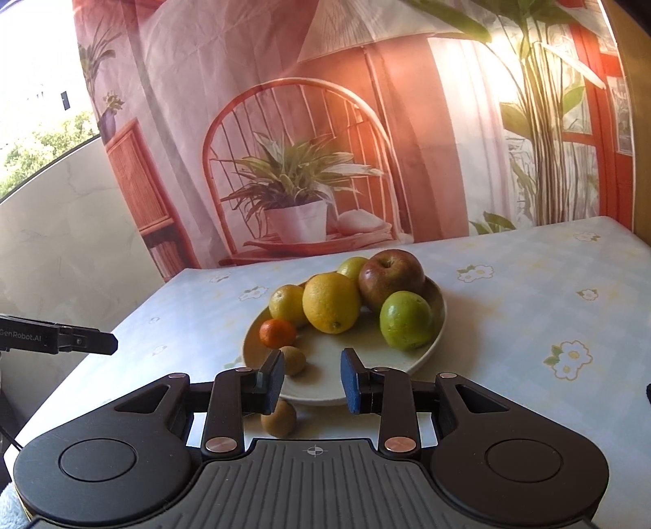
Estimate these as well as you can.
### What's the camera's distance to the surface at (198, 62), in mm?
That's 465 mm.

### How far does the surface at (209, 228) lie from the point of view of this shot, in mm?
It's about 701 mm away.

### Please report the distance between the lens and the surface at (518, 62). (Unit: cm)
30.2 cm from the camera.

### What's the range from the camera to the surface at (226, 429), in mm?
Around 63 mm.

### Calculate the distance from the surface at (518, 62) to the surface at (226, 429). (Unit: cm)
approx 57.8 cm

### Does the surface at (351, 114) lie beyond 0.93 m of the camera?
No

